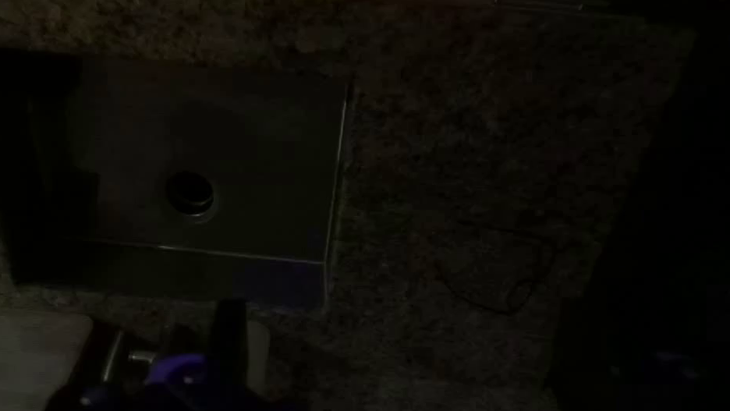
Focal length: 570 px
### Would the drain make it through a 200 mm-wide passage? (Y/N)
Y

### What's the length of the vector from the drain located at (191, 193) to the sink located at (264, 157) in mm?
154 mm

